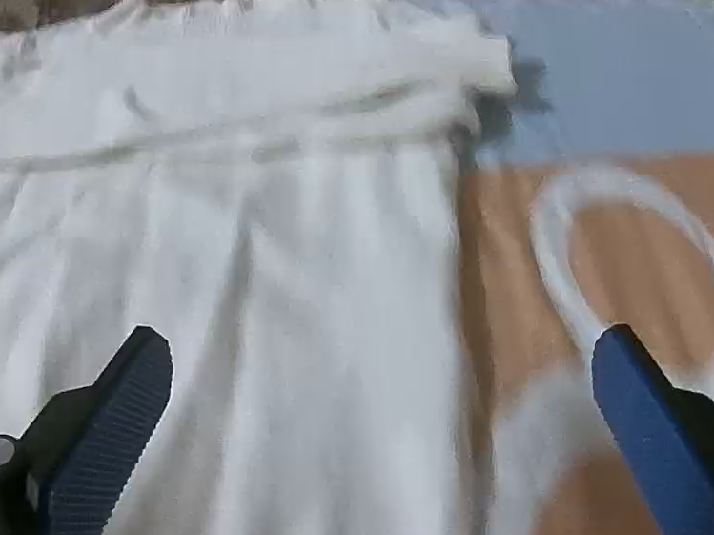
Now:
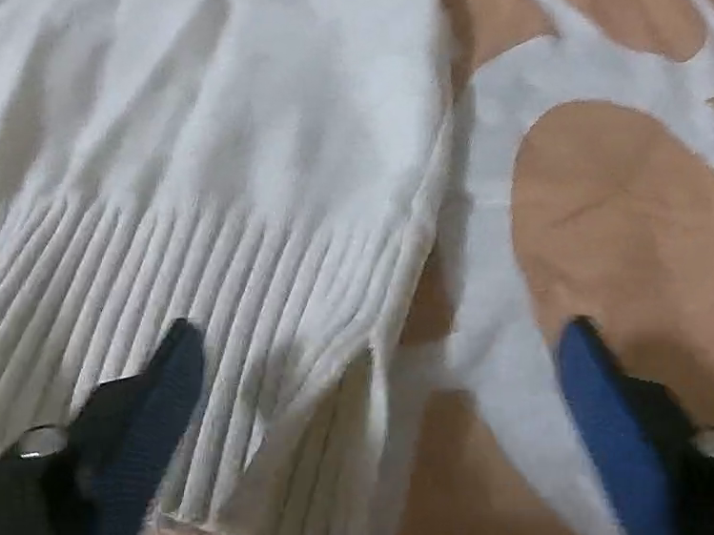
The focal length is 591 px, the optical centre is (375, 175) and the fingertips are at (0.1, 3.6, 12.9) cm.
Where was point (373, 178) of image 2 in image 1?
out of view
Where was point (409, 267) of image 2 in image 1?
out of view
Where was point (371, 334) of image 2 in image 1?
out of view
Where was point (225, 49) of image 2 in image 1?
[243, 389]
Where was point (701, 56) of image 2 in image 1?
out of view
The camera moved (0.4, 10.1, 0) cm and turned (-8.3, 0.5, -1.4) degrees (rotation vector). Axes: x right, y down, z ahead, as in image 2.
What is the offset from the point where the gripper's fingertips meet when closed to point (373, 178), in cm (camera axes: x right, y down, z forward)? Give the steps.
Match in image 1: out of view, so can't triangulate
Depth by eye ≈ 17.1 cm
Right of the camera = (x − centre x) × depth ÷ focal length = (373 − 375) × 17.1 ÷ 591 = -0.1 cm
Down from the camera = (y − centre y) × depth ÷ focal length = (178 − 175) × 17.1 ÷ 591 = 0.1 cm
From the fingertips = (right, down, depth) − fingertips = (-0.1, 0.1, 17.1) − (0.1, 3.6, 12.9) = (-0.2, -3.5, 4.2) cm
Would closing now pinch that exact spot? no
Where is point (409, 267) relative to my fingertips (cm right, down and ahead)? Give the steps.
Match in image 1: out of view, so can't triangulate
Depth by eye ≈ 14.7 cm
Right of the camera = (x − centre x) × depth ÷ focal length = (409 − 375) × 14.7 ÷ 591 = 0.8 cm
Down from the camera = (y − centre y) × depth ÷ focal length = (267 − 175) × 14.7 ÷ 591 = 2.3 cm
From the fingertips = (right, down, depth) − fingertips = (0.8, 2.3, 14.7) − (0.1, 3.6, 12.9) = (0.7, -1.3, 1.8) cm
Would closing now pinch that exact spot? no
